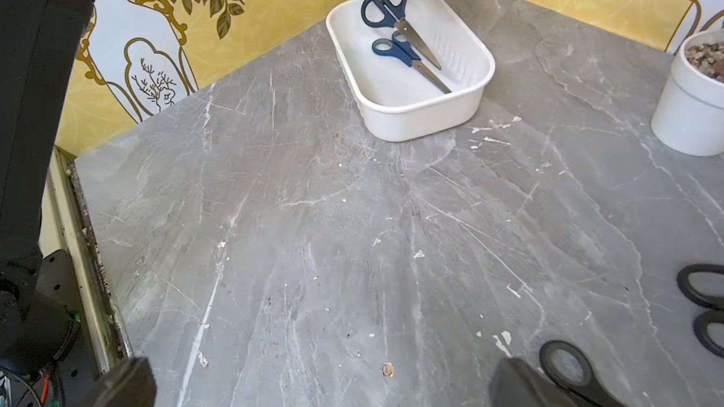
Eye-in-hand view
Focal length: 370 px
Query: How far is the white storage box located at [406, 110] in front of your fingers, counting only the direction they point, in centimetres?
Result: 33 centimetres
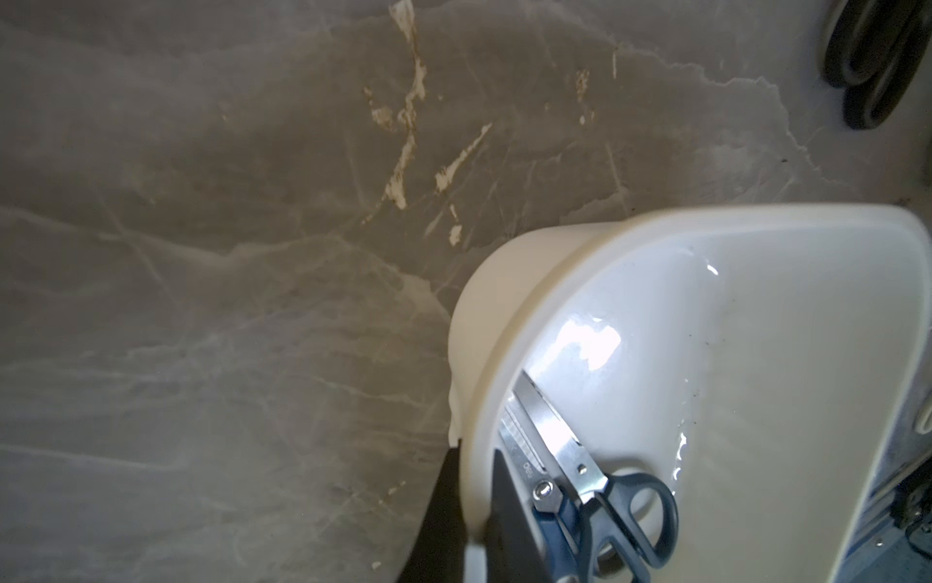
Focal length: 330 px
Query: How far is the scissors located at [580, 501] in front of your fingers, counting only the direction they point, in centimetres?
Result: 3 centimetres
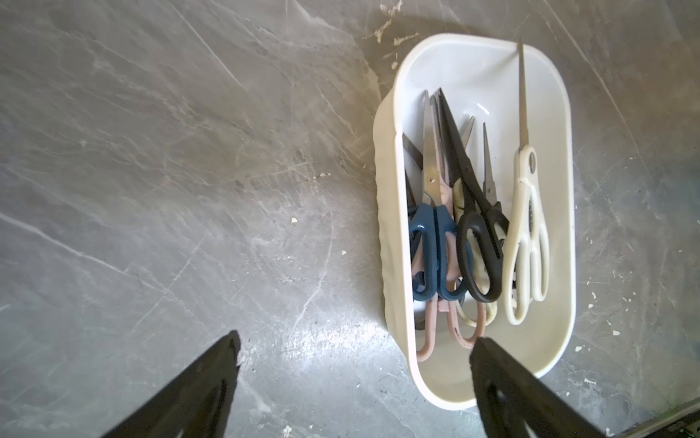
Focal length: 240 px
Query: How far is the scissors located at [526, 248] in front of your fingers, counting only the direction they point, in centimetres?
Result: 10 centimetres
